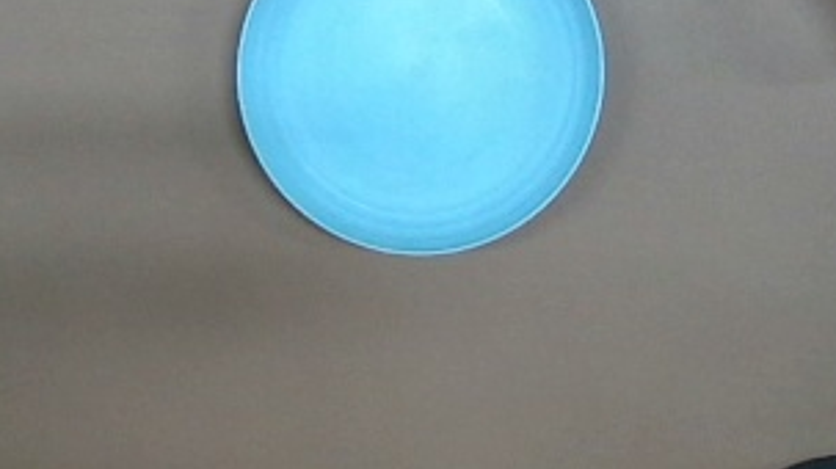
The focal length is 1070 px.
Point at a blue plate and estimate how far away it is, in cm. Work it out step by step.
Location: (418, 53)
Edge pixels: (238, 73), (602, 73)
Apparent size = 602 - 238 = 364 px
Actual size: about 20.3 cm
Depth = focal length * actual size / apparent size = 1070 * 20.3 / 364 = 59.7 cm
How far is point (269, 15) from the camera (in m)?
0.596
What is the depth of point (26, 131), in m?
0.613
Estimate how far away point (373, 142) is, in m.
0.609
